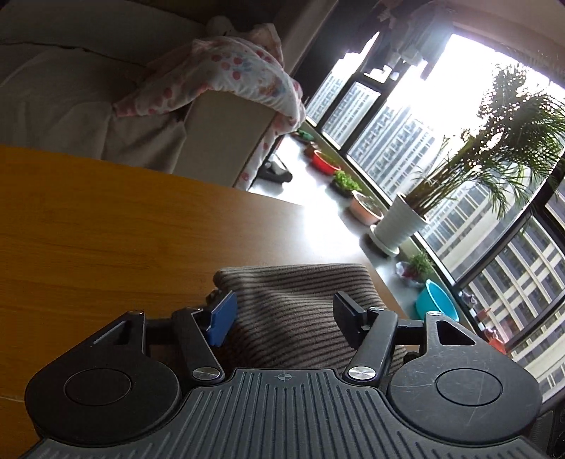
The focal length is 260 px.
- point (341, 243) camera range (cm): 43.8
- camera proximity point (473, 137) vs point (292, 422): point (292, 422)
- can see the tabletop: yes
